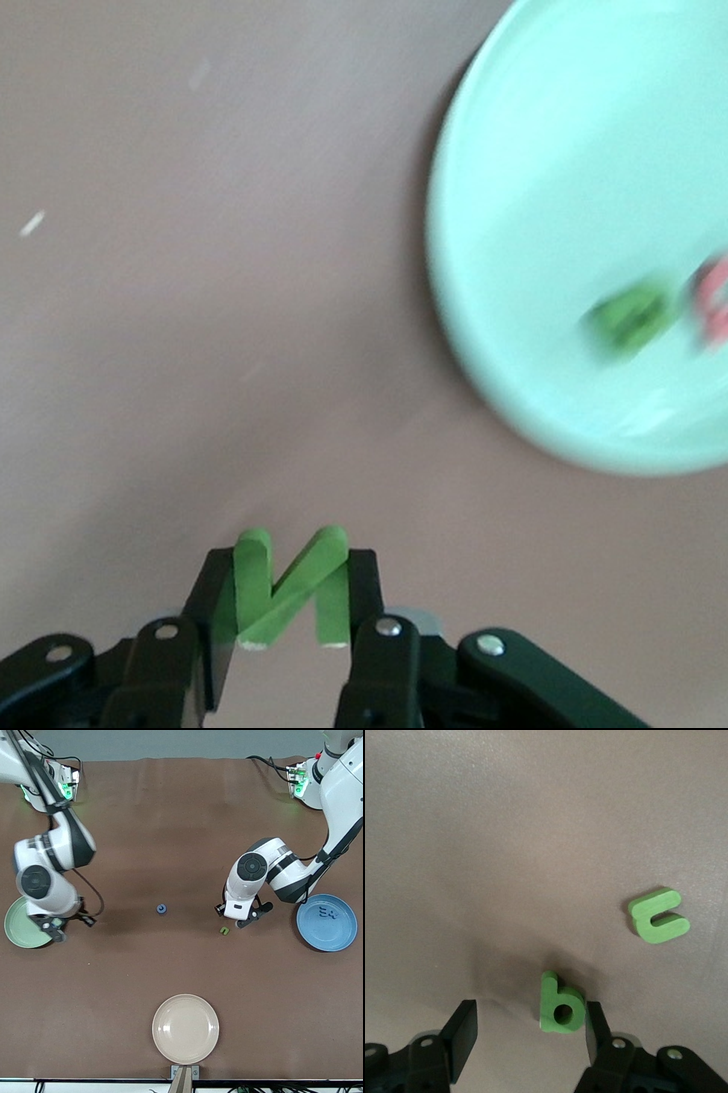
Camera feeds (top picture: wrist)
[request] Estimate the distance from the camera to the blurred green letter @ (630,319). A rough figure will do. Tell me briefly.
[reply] That's 0.24 m.
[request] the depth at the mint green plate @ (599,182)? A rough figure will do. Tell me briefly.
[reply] That's 0.23 m.
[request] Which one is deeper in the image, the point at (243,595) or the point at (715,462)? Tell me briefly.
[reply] The point at (715,462), it's more distant.
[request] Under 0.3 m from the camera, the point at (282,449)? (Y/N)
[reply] Y
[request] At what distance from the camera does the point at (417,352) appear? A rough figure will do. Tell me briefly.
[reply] About 0.24 m from the camera.
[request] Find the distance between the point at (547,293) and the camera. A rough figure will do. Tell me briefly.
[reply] 0.24 m or so.
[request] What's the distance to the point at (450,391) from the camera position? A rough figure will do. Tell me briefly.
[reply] I'd say 0.24 m.
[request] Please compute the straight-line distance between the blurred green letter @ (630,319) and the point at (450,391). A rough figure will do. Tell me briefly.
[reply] The distance is about 0.08 m.
